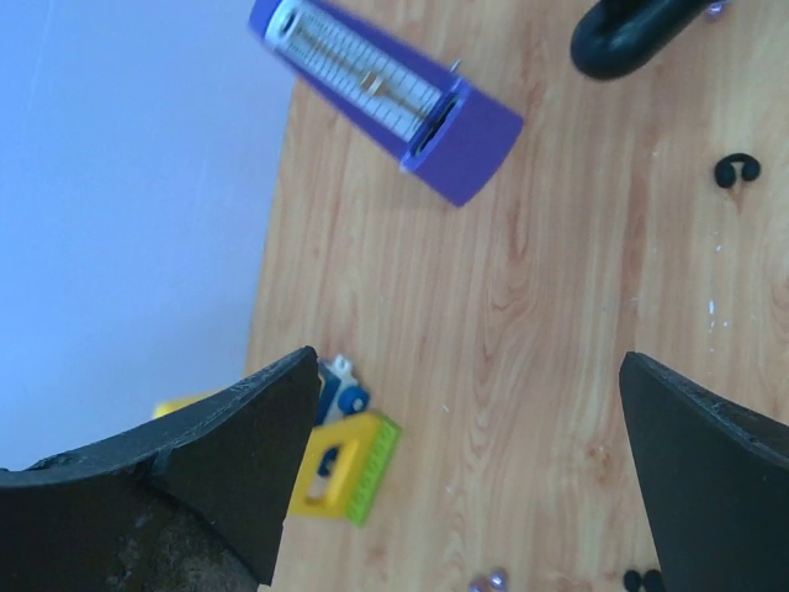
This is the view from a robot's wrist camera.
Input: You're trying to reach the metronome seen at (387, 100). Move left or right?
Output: From what I can see, left.
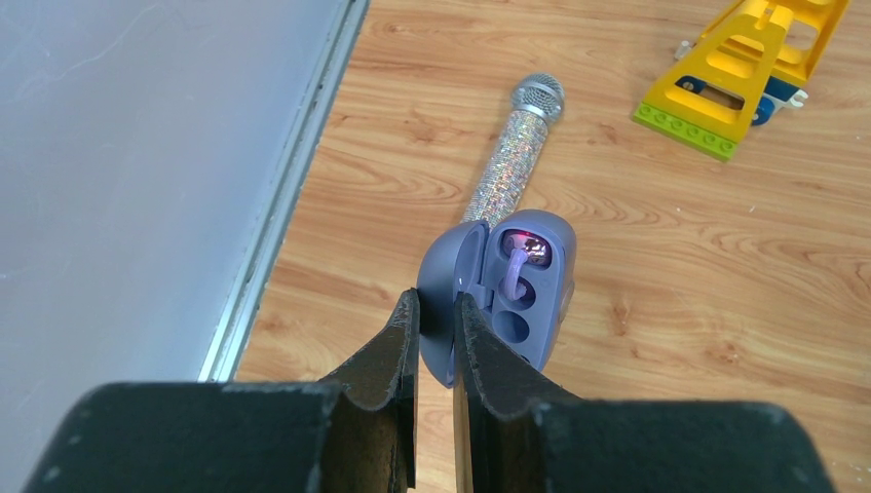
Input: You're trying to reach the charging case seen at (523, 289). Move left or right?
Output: From what I can see, right.
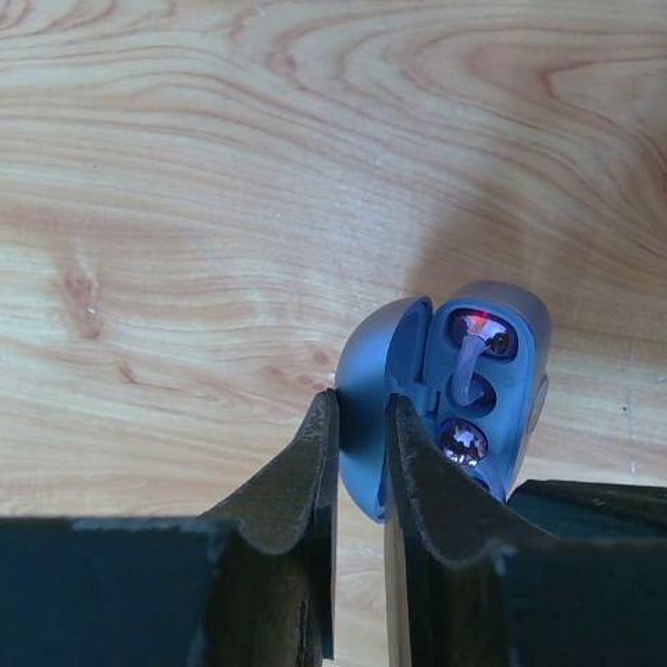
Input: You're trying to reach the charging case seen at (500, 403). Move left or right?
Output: From what I can see, right.
